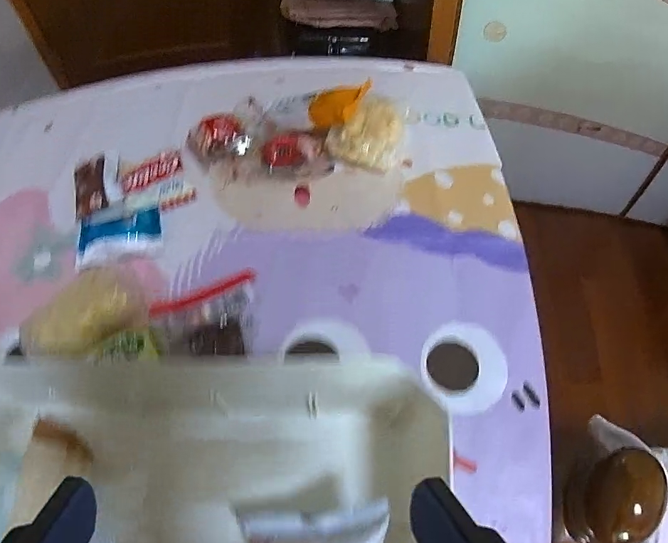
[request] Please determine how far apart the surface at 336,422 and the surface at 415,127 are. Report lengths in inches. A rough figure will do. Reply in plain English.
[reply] Measured point to point, the surface at 336,422 and the surface at 415,127 are 12 inches apart.
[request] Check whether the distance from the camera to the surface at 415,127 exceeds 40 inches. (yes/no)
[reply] No
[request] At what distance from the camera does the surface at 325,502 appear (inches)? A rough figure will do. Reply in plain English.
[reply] The camera is separated from the surface at 325,502 by 10 inches.
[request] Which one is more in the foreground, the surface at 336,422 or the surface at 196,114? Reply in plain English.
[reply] Of the surface at 336,422 and the surface at 196,114, the camera is closer to the surface at 336,422.
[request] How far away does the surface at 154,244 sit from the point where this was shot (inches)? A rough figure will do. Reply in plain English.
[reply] From the lens, the surface at 154,244 is about 14 inches away.
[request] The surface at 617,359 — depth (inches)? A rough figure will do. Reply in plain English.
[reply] From the lens, the surface at 617,359 is about 41 inches away.
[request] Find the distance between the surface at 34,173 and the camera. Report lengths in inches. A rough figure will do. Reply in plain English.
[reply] The surface at 34,173 is at a depth of 16 inches.
